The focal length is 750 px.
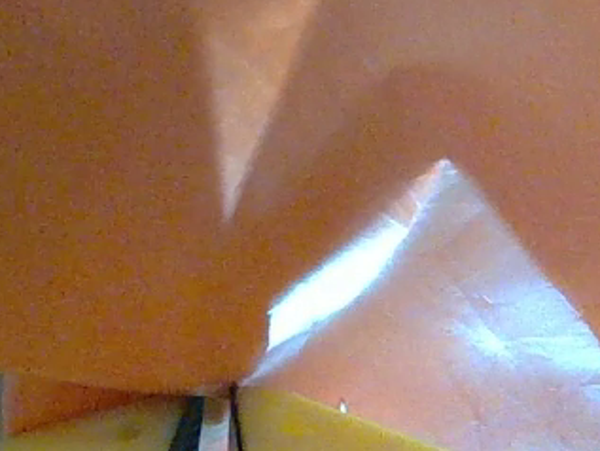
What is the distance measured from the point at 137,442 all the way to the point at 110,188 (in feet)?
0.088

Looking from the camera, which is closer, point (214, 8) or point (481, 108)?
point (214, 8)

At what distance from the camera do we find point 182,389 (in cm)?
8.7

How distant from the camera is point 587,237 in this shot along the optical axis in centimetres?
11.9

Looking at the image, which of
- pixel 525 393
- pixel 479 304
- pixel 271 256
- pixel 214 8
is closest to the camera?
pixel 214 8

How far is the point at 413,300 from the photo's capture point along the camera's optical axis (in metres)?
0.102

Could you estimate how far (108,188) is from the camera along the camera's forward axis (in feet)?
0.210

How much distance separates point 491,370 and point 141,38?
8.7cm

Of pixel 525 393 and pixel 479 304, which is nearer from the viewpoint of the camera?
pixel 479 304

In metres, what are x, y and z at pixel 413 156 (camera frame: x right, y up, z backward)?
(0.013, 0.008, -0.086)

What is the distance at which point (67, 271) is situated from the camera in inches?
2.62

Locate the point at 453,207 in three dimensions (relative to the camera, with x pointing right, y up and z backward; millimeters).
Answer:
(19, 2, -97)

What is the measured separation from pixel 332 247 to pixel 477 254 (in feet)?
0.091

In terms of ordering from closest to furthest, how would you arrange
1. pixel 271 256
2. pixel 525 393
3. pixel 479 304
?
pixel 271 256 < pixel 479 304 < pixel 525 393

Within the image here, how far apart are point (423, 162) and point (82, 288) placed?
4.2 centimetres

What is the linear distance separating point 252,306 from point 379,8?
1.39 inches

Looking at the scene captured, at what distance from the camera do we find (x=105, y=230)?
66 mm

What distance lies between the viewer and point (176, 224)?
0.071 meters

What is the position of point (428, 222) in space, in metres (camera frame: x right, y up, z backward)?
(0.016, 0.001, -0.095)

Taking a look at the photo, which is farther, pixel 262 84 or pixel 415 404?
pixel 415 404

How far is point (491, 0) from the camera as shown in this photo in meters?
0.079

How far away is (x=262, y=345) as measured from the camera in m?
0.091

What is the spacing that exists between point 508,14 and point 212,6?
3.6cm
